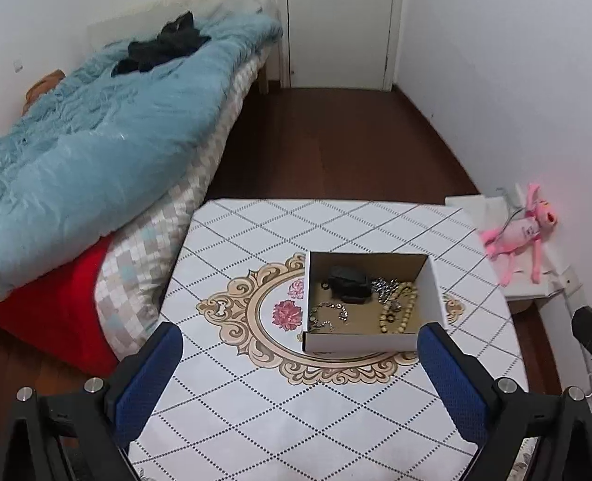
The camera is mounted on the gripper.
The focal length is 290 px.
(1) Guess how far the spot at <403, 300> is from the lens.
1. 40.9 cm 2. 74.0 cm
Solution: 1. 40.9 cm
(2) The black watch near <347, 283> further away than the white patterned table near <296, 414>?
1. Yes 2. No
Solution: 1. Yes
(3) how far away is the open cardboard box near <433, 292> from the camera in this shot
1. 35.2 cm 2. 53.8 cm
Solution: 1. 35.2 cm
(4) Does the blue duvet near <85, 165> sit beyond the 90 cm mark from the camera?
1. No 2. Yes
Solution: 1. No
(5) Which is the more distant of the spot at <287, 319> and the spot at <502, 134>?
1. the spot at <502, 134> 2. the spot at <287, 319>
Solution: 1. the spot at <502, 134>
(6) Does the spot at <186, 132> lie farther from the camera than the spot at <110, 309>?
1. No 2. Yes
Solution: 2. Yes
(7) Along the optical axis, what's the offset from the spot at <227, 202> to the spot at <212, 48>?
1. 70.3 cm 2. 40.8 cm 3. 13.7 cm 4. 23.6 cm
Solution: 2. 40.8 cm
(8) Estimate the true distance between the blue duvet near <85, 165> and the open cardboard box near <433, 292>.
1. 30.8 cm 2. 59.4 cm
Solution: 2. 59.4 cm
